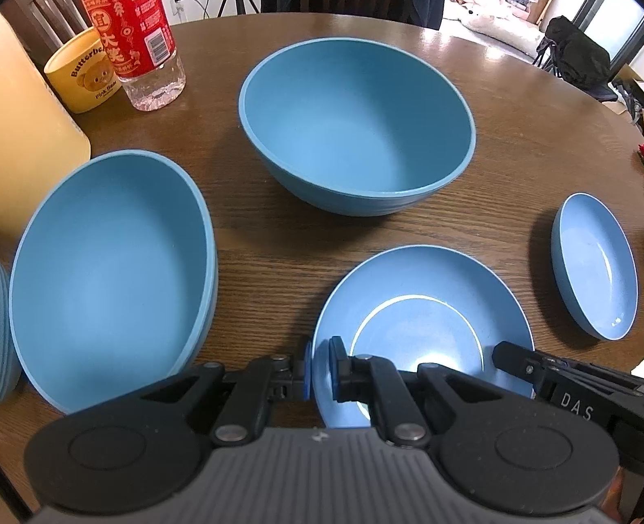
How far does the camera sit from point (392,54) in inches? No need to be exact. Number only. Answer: 8
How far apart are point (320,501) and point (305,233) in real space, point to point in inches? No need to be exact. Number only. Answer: 7
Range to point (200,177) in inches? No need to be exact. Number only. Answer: 9
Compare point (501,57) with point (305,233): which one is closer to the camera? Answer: point (305,233)
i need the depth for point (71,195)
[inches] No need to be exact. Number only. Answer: 6
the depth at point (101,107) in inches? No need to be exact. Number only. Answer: 10
